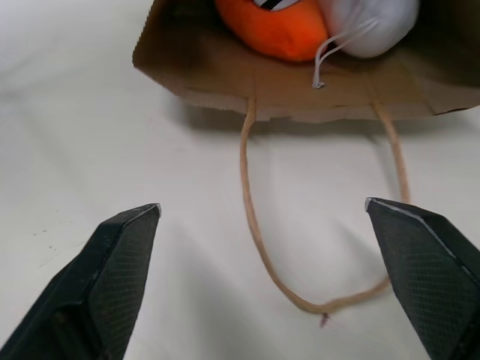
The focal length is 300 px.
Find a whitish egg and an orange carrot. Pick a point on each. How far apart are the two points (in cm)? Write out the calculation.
Whitish egg: pixel (371, 23), depth ≈ 16.9 cm
Orange carrot: pixel (274, 26), depth ≈ 18.3 cm
Gap in the image plane ≈ 5.5 cm
Depth gap = 18.3 - 16.9 = 1.4 cm
Total distance = √(gap in the image plane² + depth gap²) = √(5.5² + 1.4²) = 5.7 cm
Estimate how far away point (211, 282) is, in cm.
13.1
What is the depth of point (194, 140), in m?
0.177
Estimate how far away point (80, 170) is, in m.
0.165
